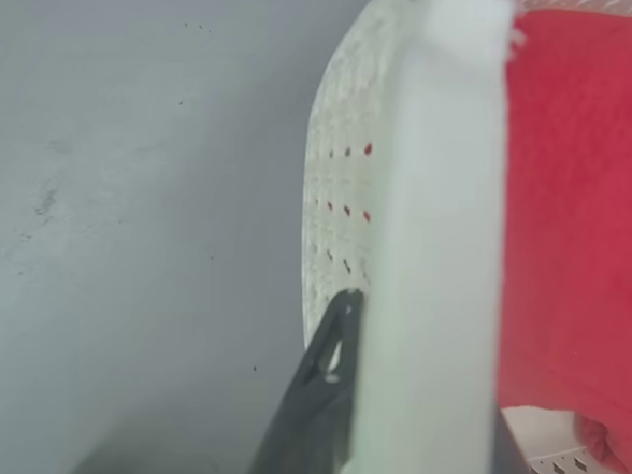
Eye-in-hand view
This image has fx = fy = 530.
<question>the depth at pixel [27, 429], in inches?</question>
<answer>16.6 in.</answer>
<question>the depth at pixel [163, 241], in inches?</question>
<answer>16.4 in.</answer>
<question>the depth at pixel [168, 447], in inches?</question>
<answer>17.6 in.</answer>
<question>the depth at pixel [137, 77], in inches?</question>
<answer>15.5 in.</answer>
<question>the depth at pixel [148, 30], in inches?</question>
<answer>15.4 in.</answer>
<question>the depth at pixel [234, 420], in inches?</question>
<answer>17.8 in.</answer>
